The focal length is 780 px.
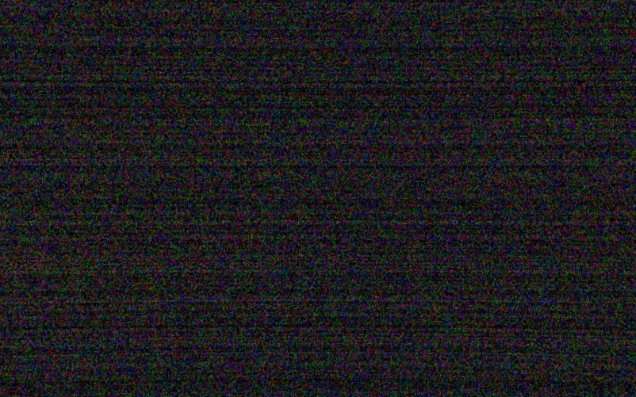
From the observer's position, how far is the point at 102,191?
69.3ft

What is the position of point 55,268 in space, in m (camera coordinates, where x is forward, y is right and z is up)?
(13.23, -4.44, -1.12)

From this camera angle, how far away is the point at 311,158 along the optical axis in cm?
1904

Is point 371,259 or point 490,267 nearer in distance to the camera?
point 490,267

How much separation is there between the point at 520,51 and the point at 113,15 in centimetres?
4444

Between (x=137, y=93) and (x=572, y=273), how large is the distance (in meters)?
21.3

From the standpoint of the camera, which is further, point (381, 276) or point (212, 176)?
point (212, 176)

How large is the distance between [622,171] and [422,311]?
7.50m

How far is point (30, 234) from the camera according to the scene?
681 inches

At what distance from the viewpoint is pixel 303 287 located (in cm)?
1101

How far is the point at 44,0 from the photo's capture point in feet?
189

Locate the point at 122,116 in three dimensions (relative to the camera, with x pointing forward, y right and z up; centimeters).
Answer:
(2845, -715, 289)

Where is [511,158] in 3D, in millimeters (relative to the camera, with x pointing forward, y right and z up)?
(15856, 3946, 788)

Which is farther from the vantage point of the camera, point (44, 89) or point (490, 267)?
point (44, 89)

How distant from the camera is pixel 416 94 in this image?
1949cm

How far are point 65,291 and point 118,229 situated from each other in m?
7.22

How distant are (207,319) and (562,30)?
16.7 m

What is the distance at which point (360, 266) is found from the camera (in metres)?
12.5

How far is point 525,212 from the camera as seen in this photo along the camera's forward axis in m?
14.3

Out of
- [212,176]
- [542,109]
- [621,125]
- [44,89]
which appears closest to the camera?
[621,125]

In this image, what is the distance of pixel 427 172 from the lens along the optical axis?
16.5 meters

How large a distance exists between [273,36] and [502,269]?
27.3 metres

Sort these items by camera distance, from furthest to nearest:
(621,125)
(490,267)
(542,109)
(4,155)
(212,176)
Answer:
(4,155) > (212,176) > (542,109) > (621,125) > (490,267)
